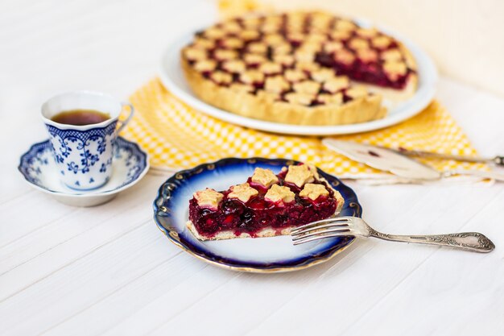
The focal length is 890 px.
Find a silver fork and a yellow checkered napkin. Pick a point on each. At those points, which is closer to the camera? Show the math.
Silver fork: pixel (368, 231), depth ~ 77.7 cm
Yellow checkered napkin: pixel (226, 140), depth ~ 96.6 cm
Comparison: 77.7 < 96.6
Closer: silver fork
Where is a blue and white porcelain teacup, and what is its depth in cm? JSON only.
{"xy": [84, 139], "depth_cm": 81.3}
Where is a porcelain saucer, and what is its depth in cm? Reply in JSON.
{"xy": [51, 182], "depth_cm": 85.4}
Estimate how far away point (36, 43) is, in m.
1.208
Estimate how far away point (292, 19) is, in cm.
120.4
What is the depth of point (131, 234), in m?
0.814
